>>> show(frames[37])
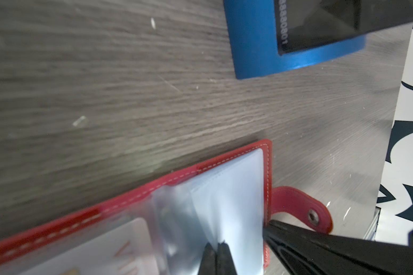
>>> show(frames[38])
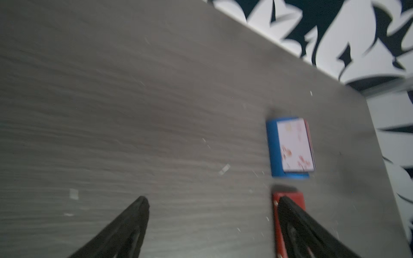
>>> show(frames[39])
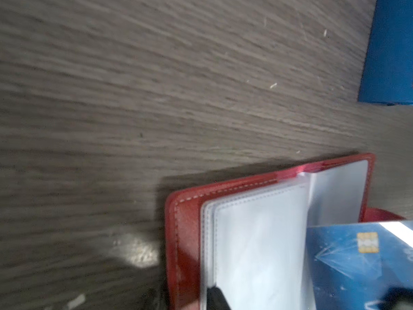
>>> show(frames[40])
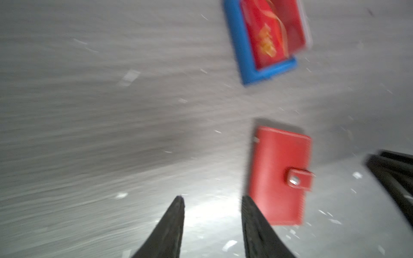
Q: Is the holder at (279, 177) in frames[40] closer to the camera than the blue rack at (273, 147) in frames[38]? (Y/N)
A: Y.
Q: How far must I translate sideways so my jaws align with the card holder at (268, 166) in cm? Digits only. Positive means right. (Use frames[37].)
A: 4.0
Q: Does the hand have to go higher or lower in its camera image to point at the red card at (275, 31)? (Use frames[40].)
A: up
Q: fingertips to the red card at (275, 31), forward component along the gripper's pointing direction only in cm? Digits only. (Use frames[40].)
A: 10.8
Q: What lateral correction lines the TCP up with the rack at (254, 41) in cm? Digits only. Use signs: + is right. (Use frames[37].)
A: 2.1
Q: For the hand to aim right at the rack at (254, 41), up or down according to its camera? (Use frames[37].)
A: up
